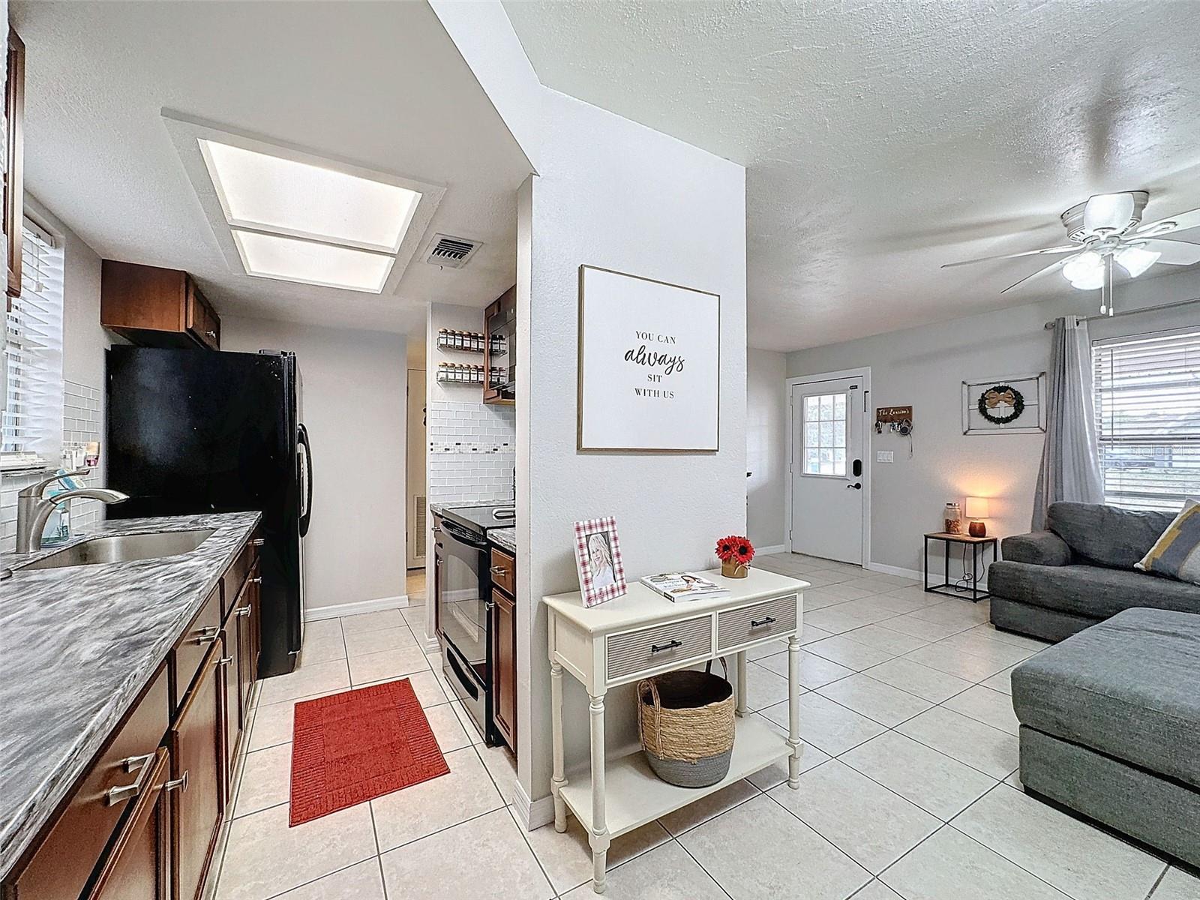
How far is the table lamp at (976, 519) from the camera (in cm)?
452.3
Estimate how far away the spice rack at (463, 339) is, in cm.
345.7
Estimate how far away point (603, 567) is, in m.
1.71
